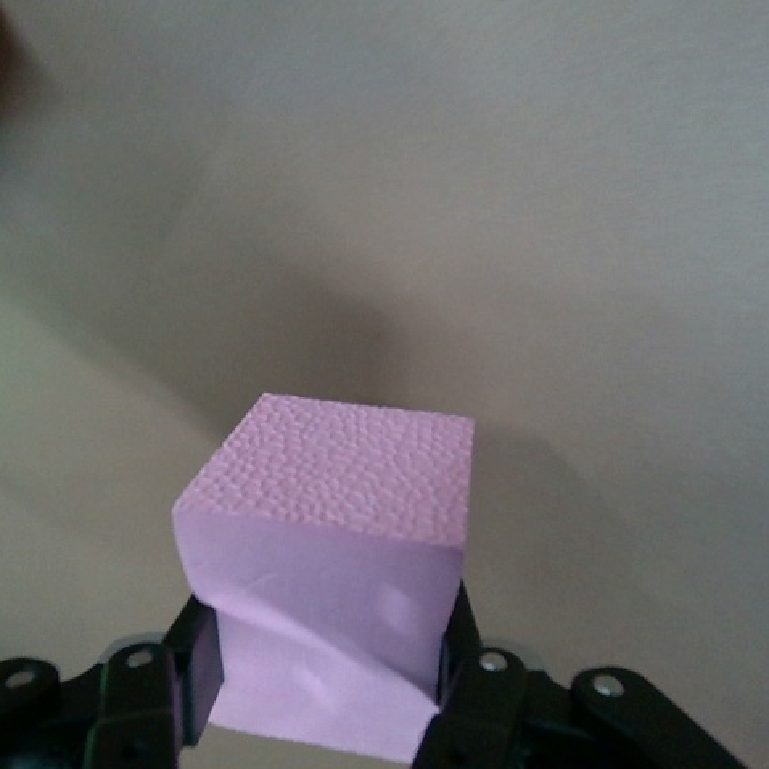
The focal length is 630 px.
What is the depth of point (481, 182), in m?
0.186
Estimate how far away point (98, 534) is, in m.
0.302
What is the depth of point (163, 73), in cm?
19.9
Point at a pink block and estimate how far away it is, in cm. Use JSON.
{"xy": [322, 523], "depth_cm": 12.1}
